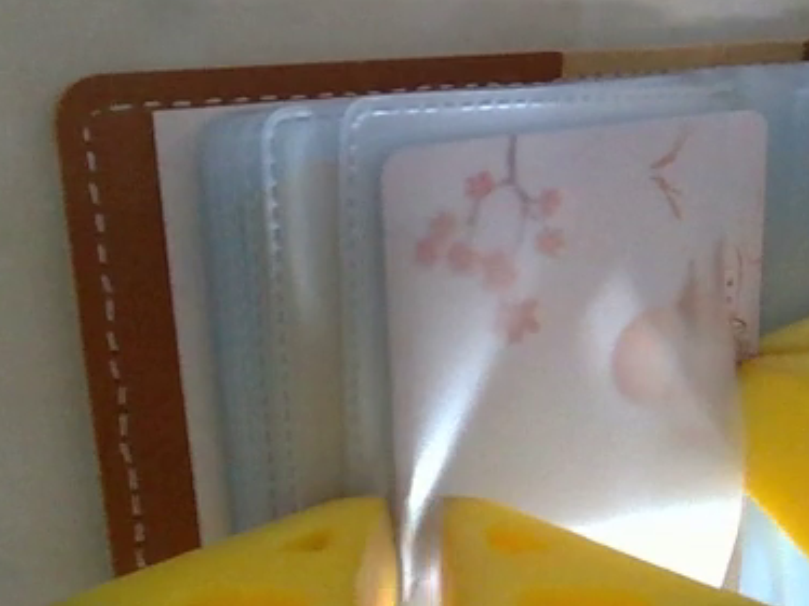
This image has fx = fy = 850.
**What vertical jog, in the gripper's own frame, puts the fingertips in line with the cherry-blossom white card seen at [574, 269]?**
2.5 cm up

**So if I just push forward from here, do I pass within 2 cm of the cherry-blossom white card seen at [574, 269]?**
no

